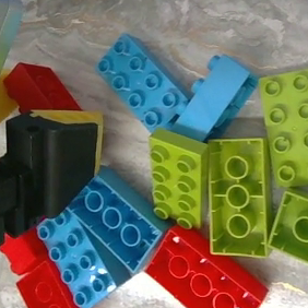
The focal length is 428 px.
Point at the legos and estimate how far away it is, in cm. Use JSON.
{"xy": [237, 194], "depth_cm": 24.1}
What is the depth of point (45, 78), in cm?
29.1
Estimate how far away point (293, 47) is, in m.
0.252
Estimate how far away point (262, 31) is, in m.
0.260
